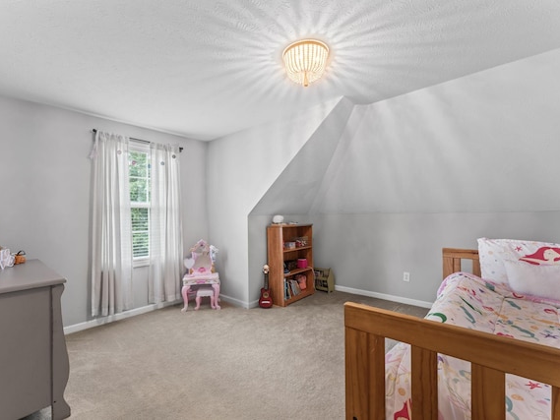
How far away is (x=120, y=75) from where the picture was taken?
2.01 metres

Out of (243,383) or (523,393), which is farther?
(243,383)

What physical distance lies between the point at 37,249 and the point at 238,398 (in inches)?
90.1

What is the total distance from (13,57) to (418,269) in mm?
4298

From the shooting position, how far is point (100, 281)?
9.40 ft

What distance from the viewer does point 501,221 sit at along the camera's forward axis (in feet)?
9.87

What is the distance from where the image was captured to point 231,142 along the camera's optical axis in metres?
3.60

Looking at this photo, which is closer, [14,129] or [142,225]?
[14,129]

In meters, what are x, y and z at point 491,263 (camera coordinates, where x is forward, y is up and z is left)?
(2.57, -0.49, -1.95)

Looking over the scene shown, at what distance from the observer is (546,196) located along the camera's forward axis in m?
2.67

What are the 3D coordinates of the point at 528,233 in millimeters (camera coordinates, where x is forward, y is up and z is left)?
(2866, -242, -2542)

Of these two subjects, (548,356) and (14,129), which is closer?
(548,356)

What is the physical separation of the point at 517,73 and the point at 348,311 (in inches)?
86.6

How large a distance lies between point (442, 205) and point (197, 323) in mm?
3111

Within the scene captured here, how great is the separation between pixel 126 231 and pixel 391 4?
3.11m

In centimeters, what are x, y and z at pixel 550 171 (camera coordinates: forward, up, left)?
(248, 34, -240)

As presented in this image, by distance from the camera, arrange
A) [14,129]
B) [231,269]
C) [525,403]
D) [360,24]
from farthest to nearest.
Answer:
[231,269]
[14,129]
[360,24]
[525,403]

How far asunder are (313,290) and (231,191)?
1.86 metres

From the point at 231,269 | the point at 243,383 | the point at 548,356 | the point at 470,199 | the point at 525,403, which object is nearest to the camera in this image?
the point at 548,356

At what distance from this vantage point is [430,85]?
7.53 feet

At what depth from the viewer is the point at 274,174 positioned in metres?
3.17

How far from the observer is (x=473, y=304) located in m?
1.84

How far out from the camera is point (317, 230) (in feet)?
14.6
